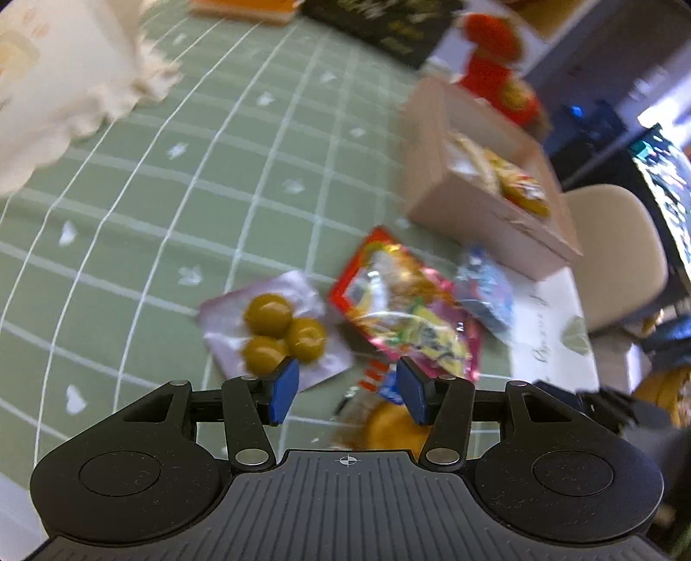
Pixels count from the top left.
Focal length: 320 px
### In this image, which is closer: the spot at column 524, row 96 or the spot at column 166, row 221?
the spot at column 166, row 221

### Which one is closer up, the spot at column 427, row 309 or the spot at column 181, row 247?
the spot at column 181, row 247

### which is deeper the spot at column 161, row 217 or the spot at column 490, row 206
the spot at column 490, row 206

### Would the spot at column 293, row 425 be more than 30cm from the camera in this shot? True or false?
false

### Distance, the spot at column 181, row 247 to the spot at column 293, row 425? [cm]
13.2cm

